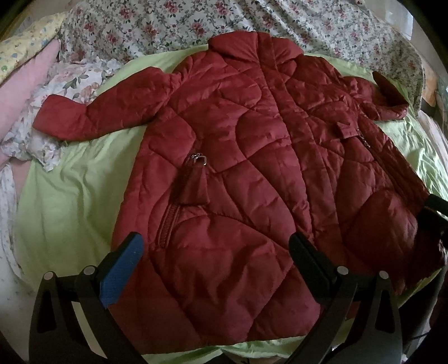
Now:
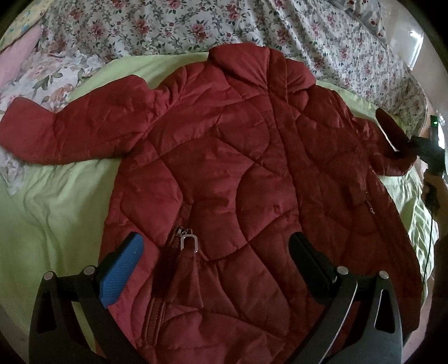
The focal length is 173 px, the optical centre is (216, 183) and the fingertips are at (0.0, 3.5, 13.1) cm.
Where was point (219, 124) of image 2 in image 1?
[219, 88]
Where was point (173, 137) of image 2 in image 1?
[186, 100]
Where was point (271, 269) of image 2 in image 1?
[268, 178]
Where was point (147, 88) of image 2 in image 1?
[164, 73]
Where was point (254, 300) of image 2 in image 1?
[255, 202]
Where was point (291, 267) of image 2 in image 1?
[286, 178]
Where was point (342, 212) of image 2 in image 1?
[333, 143]
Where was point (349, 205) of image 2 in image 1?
[340, 139]
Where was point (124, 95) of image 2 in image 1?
[146, 80]
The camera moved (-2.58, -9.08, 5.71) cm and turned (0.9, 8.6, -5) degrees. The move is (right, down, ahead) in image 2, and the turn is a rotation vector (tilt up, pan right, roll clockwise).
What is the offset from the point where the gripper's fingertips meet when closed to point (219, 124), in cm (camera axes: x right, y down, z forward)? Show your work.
Match in image 1: (219, 88)
Lens distortion: too large to triangulate
Depth ≈ 23.9 cm
Right of the camera ≈ 0.4 cm
Down from the camera ≈ -8.5 cm
From the fingertips = (right, down, depth) - fingertips = (0.4, -8.5, 23.9) - (0.0, 3.5, 13.1) = (0.4, -12.0, 10.8) cm
Between the fingers? no
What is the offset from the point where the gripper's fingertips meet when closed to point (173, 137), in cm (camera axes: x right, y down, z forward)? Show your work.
Match in image 1: (186, 100)
Lens distortion: too large to triangulate
Depth ≈ 22.3 cm
Right of the camera ≈ -5.8 cm
Down from the camera ≈ -6.3 cm
From the fingertips = (right, down, depth) - fingertips = (-5.8, -6.3, 22.3) - (0.0, 3.5, 13.1) = (-5.8, -9.8, 9.2) cm
Between the fingers? no
